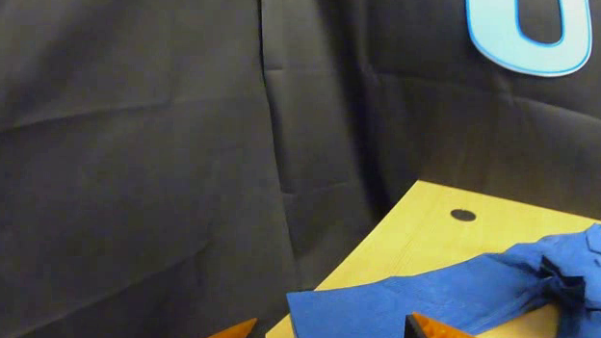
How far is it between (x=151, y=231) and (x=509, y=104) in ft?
2.518

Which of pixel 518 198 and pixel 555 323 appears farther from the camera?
pixel 518 198

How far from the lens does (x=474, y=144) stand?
1.924 ft

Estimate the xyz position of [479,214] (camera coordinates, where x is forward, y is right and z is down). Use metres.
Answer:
(0.502, 0.334, 0.091)

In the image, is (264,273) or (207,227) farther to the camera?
(264,273)

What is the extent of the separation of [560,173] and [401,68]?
43.7cm

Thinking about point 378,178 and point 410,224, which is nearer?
point 410,224

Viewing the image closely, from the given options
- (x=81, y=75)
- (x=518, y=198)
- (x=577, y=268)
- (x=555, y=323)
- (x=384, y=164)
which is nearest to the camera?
(x=555, y=323)

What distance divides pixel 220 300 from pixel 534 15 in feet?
3.289

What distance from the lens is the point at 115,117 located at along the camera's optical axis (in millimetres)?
473

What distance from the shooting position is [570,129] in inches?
17.31

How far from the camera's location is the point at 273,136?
739 millimetres

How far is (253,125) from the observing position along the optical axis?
0.690m

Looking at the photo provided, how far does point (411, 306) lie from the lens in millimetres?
311

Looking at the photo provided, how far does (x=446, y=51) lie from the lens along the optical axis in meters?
0.543

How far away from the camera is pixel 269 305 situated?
2.578 feet

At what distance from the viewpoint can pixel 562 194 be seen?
491 millimetres

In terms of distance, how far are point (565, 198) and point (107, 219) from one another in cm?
93.6

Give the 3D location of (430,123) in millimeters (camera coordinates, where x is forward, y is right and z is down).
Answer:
(630, 282, -118)

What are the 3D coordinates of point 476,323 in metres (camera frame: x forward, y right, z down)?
(0.269, 0.200, 0.198)

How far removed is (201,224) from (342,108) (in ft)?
1.474

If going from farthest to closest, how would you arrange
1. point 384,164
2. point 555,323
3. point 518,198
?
point 384,164 > point 518,198 > point 555,323

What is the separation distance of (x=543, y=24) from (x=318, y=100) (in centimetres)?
54.8
